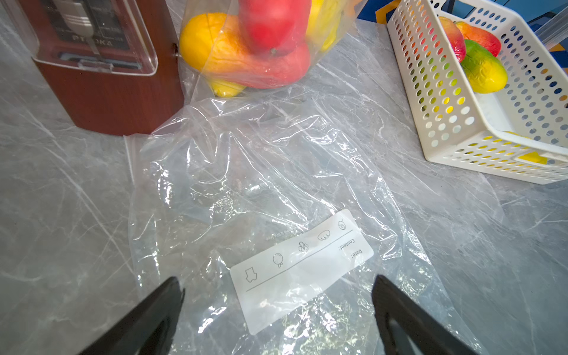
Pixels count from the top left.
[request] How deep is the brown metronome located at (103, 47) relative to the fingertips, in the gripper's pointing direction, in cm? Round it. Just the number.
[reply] 10
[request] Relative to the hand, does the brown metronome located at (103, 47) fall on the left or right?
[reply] left
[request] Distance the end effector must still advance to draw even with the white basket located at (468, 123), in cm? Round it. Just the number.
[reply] 17
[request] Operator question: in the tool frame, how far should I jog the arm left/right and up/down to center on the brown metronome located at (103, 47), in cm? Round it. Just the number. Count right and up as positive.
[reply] [-12, 10]
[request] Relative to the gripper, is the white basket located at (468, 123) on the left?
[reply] nope
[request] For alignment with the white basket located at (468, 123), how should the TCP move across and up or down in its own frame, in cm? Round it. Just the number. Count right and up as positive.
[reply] [22, 3]
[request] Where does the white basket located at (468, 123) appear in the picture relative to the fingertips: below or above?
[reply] above
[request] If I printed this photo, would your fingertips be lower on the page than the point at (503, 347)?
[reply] nope
